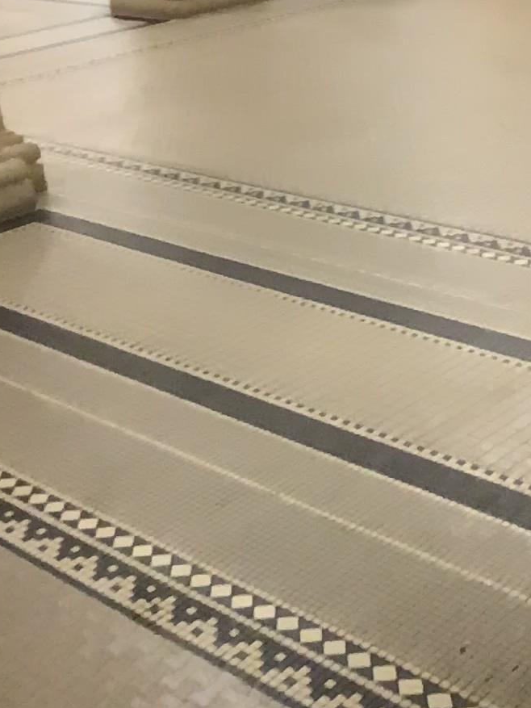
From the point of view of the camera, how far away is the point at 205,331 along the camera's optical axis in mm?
3820

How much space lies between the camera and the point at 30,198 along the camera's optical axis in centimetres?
503

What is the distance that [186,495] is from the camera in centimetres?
296

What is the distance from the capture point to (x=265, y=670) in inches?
92.7

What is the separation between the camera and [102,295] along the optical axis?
415cm

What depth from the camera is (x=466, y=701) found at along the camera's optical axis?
2.22 meters

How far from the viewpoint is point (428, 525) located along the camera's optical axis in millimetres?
2759

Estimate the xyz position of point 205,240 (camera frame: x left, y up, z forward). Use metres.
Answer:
(0.21, 0.39, 4.53)

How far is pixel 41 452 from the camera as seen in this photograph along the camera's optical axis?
3.20m

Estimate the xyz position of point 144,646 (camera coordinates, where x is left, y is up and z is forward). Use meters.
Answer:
(0.23, -0.55, 2.46)

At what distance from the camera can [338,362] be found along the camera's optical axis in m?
3.56

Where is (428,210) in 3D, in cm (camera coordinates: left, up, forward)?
(-59, 51, 462)
